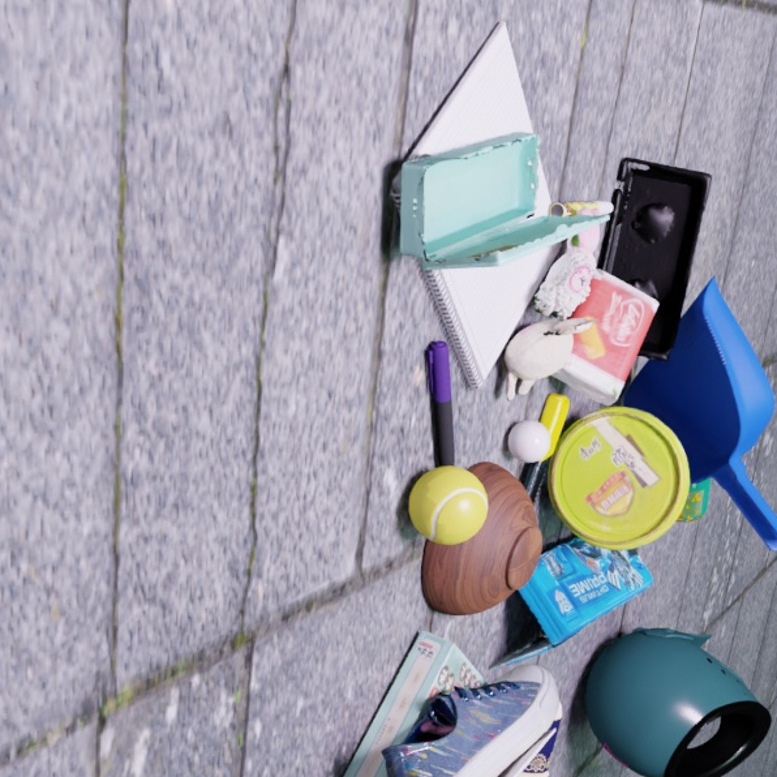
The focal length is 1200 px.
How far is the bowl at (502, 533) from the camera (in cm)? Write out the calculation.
Opposite edges: (481, 462), (481, 612)
Physical span ≈ 13.8 cm
Apparent span = 612 − 462 = 150 px
Depth = focal length × physical span ÷ apparent span = 1200 × 13.8 ÷ 150 = 110.4 cm
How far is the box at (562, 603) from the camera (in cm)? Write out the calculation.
Opposite edges: (492, 669), (649, 570)
Physical span ≈ 20.7 cm
Apparent span = √((649 − 492)² + (669 − 570)²) = 186 px
Depth = focal length × physical span ÷ apparent span = 1200 × 20.7 ÷ 186 = 133.5 cm
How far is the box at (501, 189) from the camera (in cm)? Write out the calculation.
Opposite edges: (415, 259), (608, 211)
Physical span ≈ 14.7 cm
Apparent span = √((608 − 415)² + (259 − 211)²) = 199 px
Depth = focal length × physical span ÷ apparent span = 1200 × 14.7 ÷ 199 = 88.6 cm
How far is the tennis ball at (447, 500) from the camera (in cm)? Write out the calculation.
Opposite edges: (407, 505), (489, 505)
Physical span ≈ 6.8 cm
Apparent span = 489 − 407 = 82 px
Depth = focal length × physical span ÷ apparent span = 1200 × 6.8 ÷ 82 = 99.5 cm
